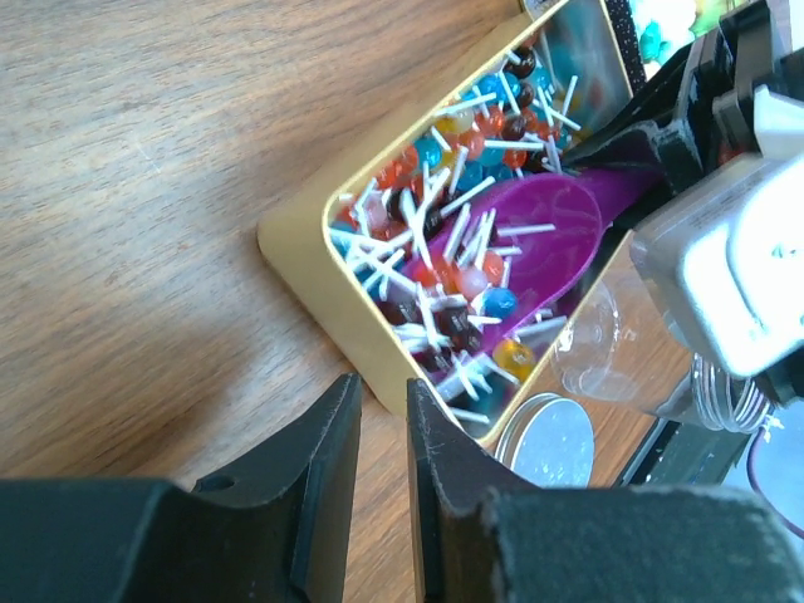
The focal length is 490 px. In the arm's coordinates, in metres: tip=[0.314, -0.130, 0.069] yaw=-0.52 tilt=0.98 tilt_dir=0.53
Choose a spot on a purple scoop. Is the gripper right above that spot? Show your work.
Purple scoop: at (579, 206)
Spot straight below the gripper: (298, 361)
Error right in the picture ≈ 0.115 m
Error up in the picture ≈ 0.066 m
Picture right, in the arm's axes = (cos(yaw), sin(yaw)) = (cos(-0.52), sin(-0.52)) = (0.868, -0.497)
Picture up, in the arm's axes = (-sin(yaw), cos(yaw)) = (0.497, 0.868)
Move = error right × picture right + error up × picture up = 0.115 × (0.868, -0.497) + 0.066 × (0.497, 0.868) = (0.133, 0.000) m
New position = tip + move = (0.314, -0.130) + (0.133, 0.000) = (0.447, -0.130) m
Distance to move = √(0.133² + 0.000²) = 0.133 m
Lined up (within 0.02 m)? 0.133 ≥ 0.02, so no
